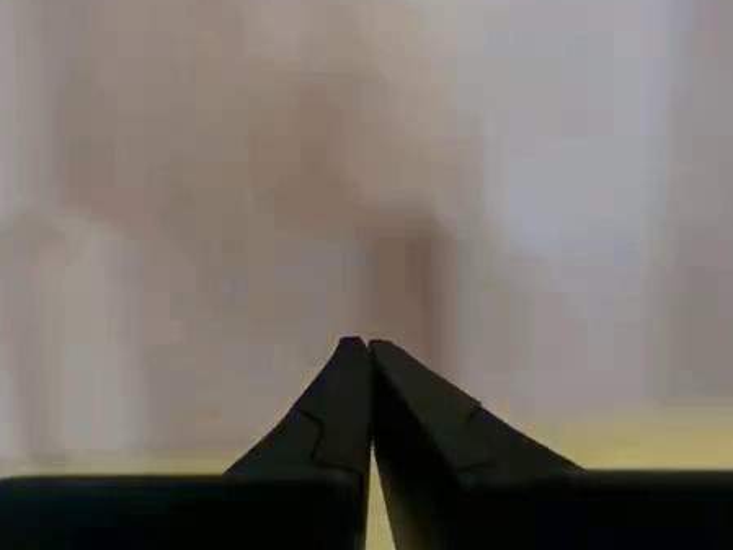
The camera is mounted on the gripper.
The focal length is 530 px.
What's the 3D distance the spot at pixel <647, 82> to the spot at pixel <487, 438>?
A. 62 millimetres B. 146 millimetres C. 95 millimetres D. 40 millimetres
C
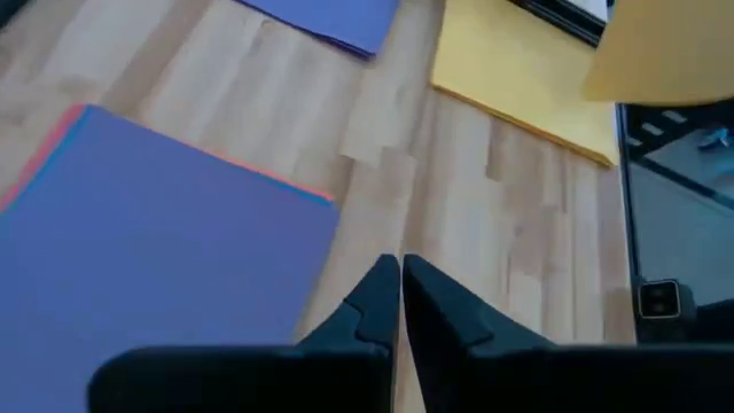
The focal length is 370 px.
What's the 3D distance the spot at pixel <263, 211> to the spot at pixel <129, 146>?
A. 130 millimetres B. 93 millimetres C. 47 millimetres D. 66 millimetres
A
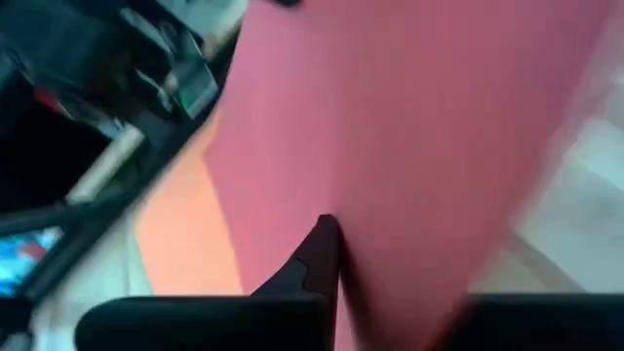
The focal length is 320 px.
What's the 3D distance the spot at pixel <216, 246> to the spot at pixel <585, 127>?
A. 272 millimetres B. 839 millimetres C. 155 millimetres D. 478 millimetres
A
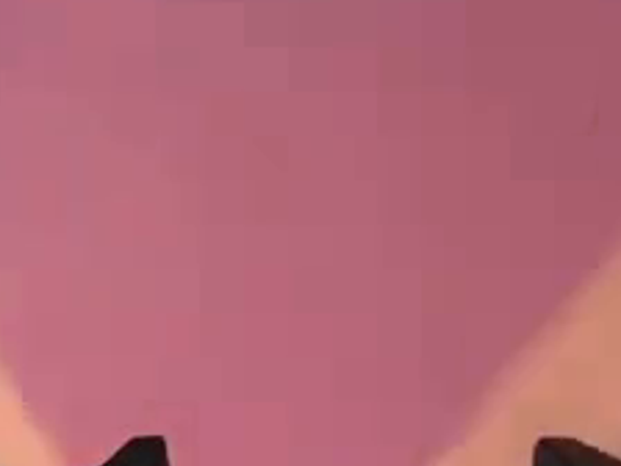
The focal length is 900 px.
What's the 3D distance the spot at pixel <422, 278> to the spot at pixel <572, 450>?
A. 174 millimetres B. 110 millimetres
B
